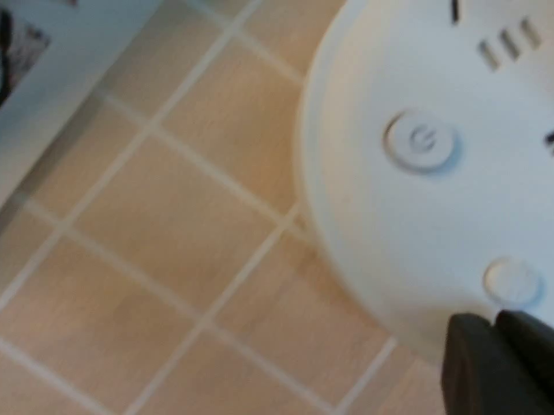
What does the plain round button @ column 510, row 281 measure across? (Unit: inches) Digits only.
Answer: 0.6
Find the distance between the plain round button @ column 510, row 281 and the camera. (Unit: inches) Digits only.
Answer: 5.0
